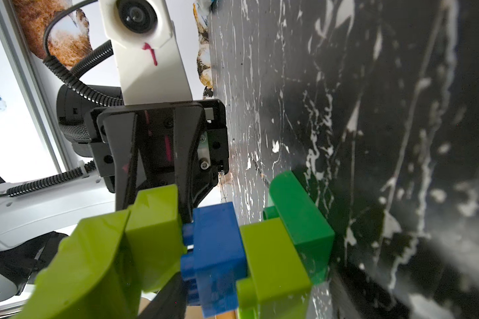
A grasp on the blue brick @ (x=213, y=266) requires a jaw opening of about 0.9 inches.
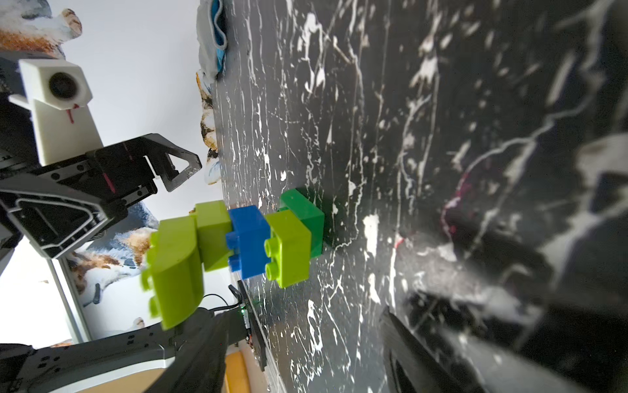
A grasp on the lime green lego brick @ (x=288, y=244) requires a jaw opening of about 1.0 inches.
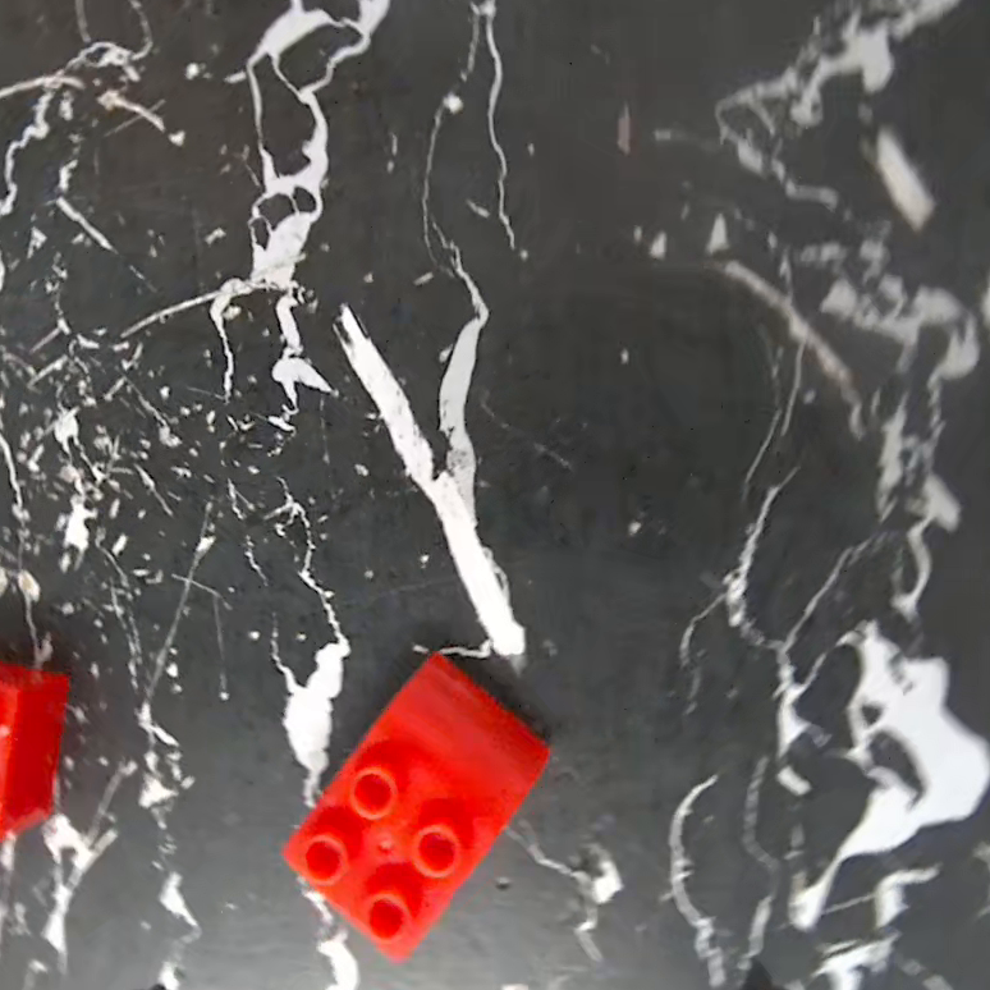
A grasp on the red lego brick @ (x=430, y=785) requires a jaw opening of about 1.2 inches.
